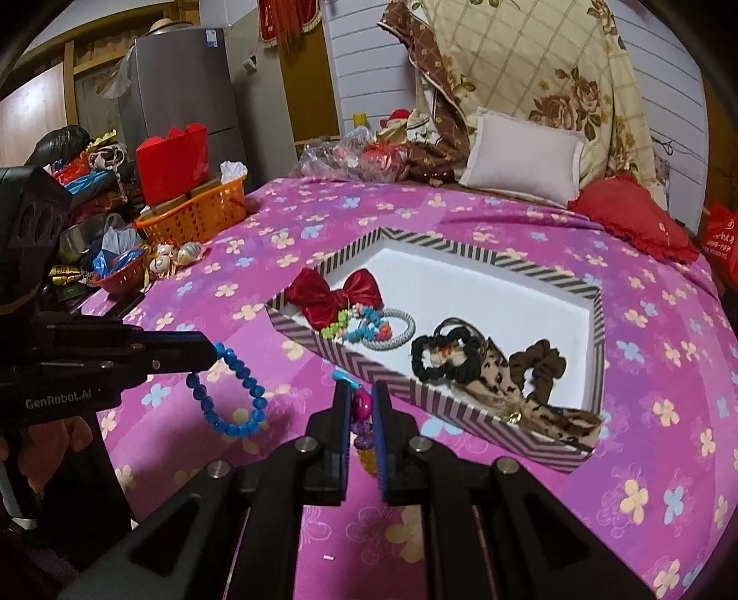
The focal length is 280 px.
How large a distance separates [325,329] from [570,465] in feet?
0.816

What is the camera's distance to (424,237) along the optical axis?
375mm

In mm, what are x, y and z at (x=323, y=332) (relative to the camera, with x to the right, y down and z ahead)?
(-32, 17, 280)

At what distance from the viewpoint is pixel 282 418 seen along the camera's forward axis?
0.222m

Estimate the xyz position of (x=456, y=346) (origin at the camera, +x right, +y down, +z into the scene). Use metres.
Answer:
(0.091, 0.028, 0.245)

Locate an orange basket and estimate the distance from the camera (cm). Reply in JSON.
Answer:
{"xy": [199, 215], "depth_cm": 57.4}

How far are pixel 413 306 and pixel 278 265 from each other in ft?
0.780

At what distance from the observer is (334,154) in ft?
3.216

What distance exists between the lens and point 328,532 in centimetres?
14.4

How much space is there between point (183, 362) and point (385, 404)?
0.101 metres

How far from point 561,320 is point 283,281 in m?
0.370

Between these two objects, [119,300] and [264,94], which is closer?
[119,300]

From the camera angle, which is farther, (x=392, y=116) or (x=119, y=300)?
(x=392, y=116)

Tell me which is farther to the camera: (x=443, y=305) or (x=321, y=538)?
(x=443, y=305)

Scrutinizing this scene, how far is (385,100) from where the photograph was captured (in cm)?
98.2

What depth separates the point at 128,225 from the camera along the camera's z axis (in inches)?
39.43

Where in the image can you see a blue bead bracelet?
(231, 393)

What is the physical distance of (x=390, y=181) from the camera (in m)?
0.892

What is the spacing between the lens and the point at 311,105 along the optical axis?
3.804 ft
